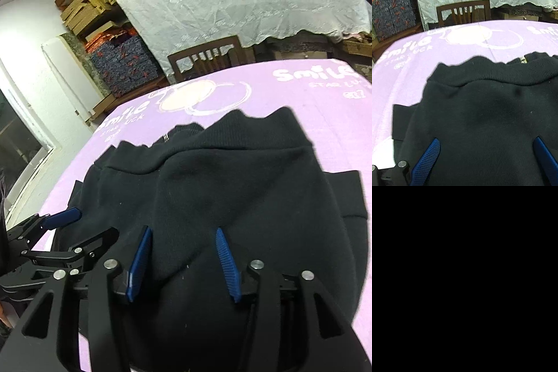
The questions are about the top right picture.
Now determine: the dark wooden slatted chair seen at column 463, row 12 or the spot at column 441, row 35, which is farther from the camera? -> The dark wooden slatted chair seen at column 463, row 12.
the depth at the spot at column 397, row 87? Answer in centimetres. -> 25.9 cm.
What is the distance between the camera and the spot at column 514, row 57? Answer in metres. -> 0.268 m.
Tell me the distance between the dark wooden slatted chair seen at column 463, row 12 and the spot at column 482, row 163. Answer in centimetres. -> 84.1 cm.
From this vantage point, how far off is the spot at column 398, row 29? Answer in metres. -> 1.015 m.
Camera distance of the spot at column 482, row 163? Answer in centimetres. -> 9.4 cm.
